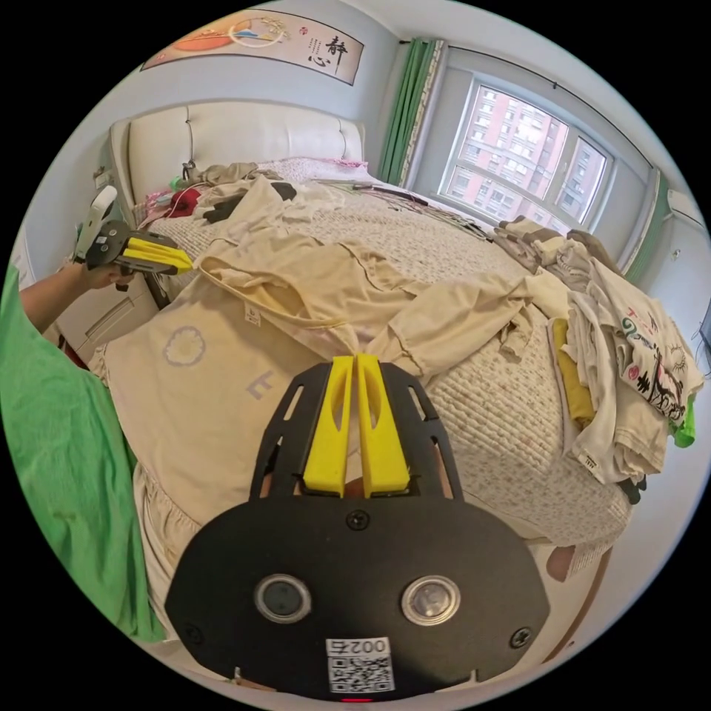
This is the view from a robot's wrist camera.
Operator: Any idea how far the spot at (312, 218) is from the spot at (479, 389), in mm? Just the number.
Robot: 693
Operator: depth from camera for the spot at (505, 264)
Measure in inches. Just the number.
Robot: 29.5
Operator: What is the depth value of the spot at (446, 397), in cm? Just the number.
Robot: 28.6
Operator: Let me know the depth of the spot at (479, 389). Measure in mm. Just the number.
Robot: 282
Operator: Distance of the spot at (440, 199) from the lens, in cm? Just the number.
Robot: 221.1
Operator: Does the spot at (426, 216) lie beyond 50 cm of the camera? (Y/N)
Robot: Y.
